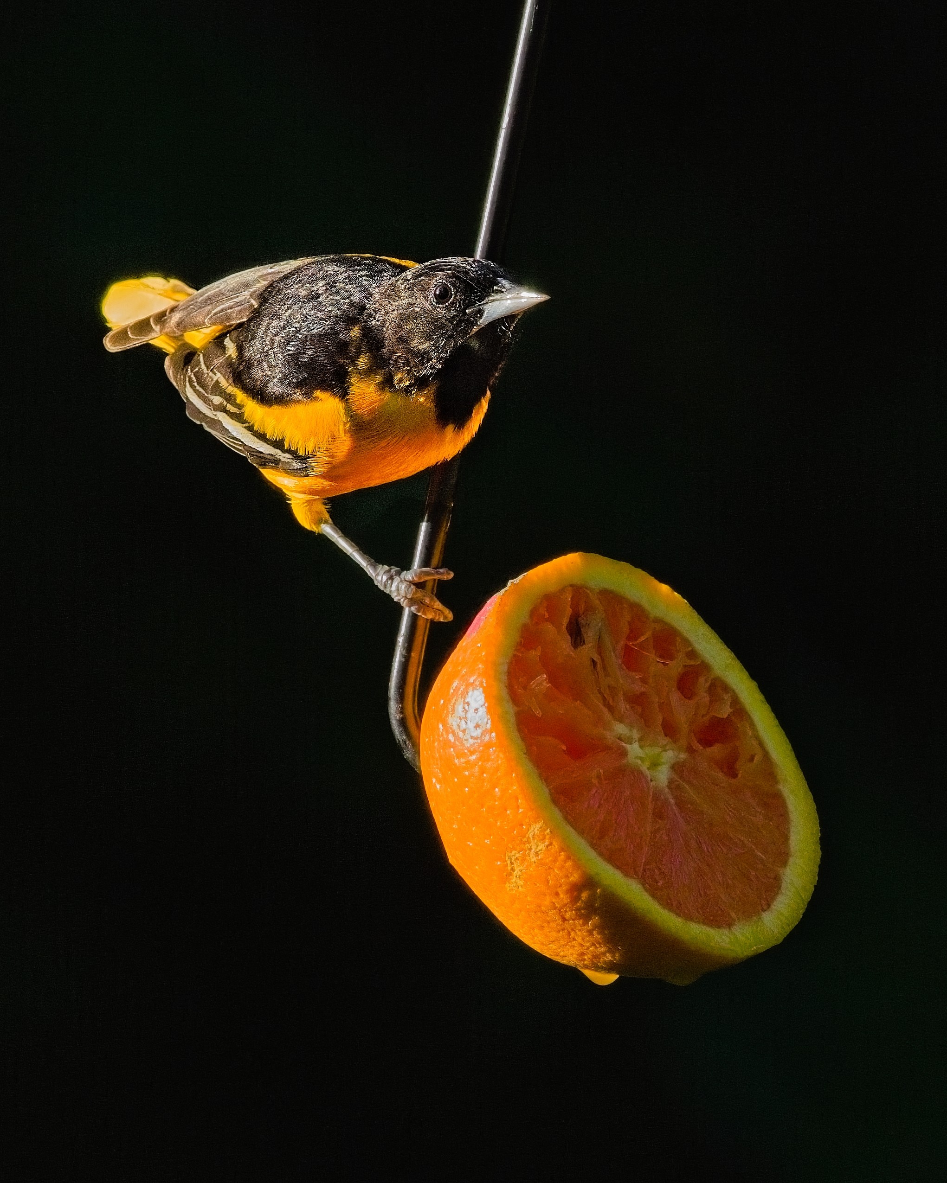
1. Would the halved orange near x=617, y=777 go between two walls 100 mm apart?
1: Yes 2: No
1
